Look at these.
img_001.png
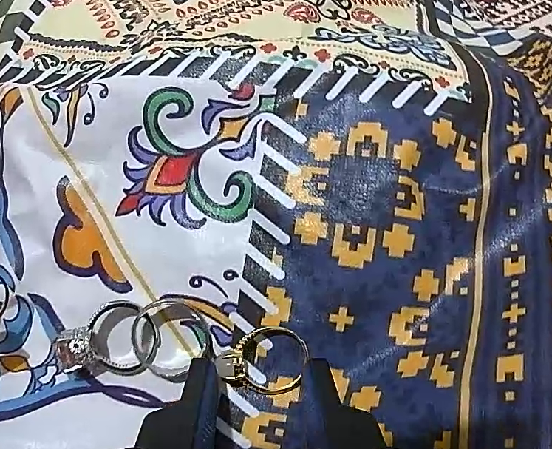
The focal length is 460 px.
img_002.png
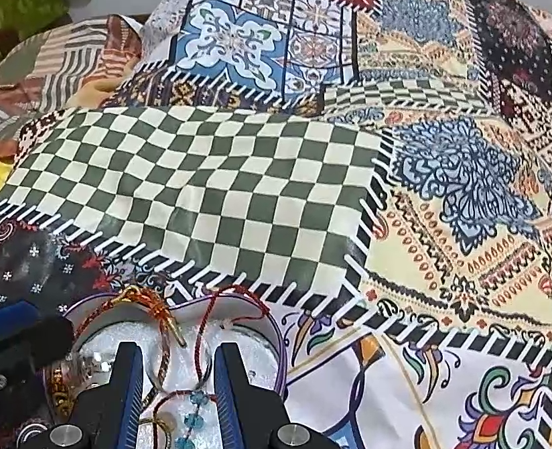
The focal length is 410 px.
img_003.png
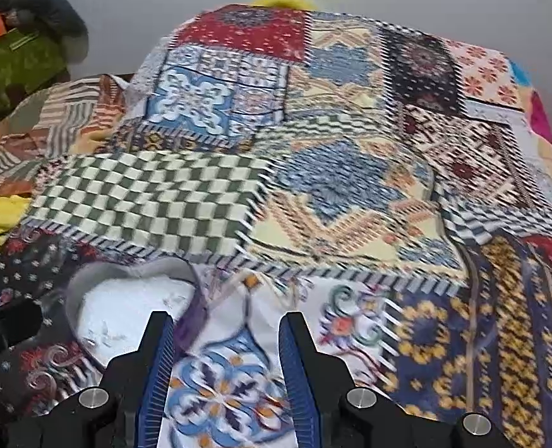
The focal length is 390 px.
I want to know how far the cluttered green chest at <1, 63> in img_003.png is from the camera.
44.2 inches.

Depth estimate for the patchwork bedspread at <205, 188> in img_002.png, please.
9.0 inches.

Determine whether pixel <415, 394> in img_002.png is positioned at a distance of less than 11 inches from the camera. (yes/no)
Yes.

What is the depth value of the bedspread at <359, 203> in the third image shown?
13.4 inches.

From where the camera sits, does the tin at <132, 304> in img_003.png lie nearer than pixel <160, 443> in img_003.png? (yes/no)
No.

